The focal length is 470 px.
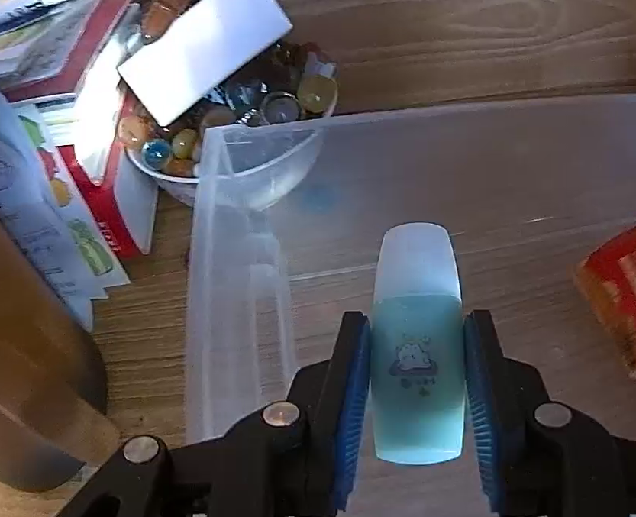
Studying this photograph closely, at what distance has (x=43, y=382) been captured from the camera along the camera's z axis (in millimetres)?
103

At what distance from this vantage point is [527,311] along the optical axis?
189mm

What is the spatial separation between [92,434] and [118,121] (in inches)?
5.54

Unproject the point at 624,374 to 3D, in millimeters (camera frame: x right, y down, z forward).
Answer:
(124, 53, 162)

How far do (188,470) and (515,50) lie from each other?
0.987 feet

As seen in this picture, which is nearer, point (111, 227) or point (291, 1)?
point (111, 227)

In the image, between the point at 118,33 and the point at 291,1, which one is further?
the point at 291,1

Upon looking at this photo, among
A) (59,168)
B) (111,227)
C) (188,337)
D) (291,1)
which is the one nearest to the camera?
(188,337)

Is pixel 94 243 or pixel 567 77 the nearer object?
pixel 94 243

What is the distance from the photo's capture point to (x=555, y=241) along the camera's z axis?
207mm

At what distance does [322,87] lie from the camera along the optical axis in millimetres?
213

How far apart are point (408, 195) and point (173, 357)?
126 mm

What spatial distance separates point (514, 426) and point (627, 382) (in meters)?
0.128

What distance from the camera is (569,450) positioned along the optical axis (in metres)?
0.064

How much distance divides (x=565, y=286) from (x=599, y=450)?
0.148 m

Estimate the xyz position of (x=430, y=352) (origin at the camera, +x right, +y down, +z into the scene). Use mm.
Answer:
(27, 23, 110)

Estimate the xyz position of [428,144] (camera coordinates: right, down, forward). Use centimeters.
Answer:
(4.3, -4.5, 17.7)

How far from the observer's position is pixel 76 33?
15.3 centimetres

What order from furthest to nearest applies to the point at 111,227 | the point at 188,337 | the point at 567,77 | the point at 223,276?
1. the point at 567,77
2. the point at 111,227
3. the point at 223,276
4. the point at 188,337

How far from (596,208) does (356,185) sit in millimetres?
130

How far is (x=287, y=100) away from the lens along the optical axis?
0.207 metres

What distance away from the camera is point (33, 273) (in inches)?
6.38

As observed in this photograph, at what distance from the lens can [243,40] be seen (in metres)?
0.179
